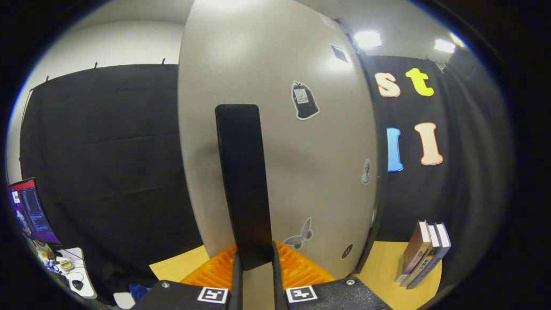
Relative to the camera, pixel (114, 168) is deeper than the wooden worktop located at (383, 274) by 28.8 cm.
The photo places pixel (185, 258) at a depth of 55.8 cm.
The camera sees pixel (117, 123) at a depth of 70.9 cm.
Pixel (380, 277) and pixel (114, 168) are 142.0 cm apart.
